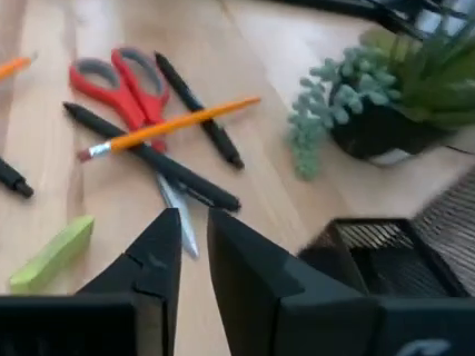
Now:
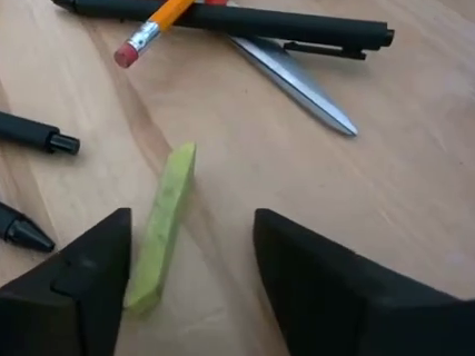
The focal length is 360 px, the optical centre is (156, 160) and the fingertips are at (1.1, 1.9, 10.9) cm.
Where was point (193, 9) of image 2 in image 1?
[139, 146]
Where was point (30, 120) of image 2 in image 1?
[11, 167]
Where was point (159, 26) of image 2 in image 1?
[111, 148]
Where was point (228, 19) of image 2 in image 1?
[156, 160]
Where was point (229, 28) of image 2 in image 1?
[157, 166]
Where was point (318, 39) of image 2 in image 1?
[201, 192]
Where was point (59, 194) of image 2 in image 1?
[4, 215]
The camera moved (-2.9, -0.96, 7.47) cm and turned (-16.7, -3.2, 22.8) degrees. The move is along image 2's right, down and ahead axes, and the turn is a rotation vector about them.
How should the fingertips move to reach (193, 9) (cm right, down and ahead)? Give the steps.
Match in image 1: (139, 146)
Lens distortion: small
With the camera's turn undone = (139, 146) rotated by (16.7, 3.2, -22.8) degrees = (133, 44)
Parallax in x = 133 - 193 = -60 px
Pixels from centre = 133 - 156 = -23 px
Depth = (focal length * move right - pixels from centre * move ahead) / parallax = (360 * (-2.9) - (-23) * 7.47) / (-60) = (-1044 - (-171.81)) / (-60) = -872.19 / (-60) = 14.5 cm
Right of the camera = (x - centre x) * depth / focal length = (193 - 156) * 14.5 / 360 = 1.5 cm
Down from the camera = (y - centre y) * depth / focal length = (9 - 160) * 14.5 / 360 = -6.1 cm
From the fingertips = (right, down, depth) - fingertips = (1.5, -6.1, 14.5) - (1.1, 1.9, 10.9) = (0.4, -8.0, 3.6) cm
Would closing now pinch that exact spot? no
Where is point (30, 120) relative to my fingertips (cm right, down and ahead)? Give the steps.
Match in image 1: (11, 167)
Lens distortion: small
With the camera's turn undone = (11, 167) rotated by (16.7, 3.2, -22.8) degrees = (25, 116)
Parallax in x = 25 - 30 = -5 px, too small to triangulate
Depth by eye: about 12.7 cm
Right of the camera = (x - centre x) * depth / focal length = (30 - 156) * 12.7 / 360 = -4.4 cm
Down from the camera = (y - centre y) * depth / focal length = (120 - 160) * 12.7 / 360 = -1.4 cm
From the fingertips = (right, down, depth) - fingertips = (-4.4, -1.4, 12.7) - (1.1, 1.9, 10.9) = (-5.5, -3.3, 1.8) cm
Would closing now pinch that exact spot? no
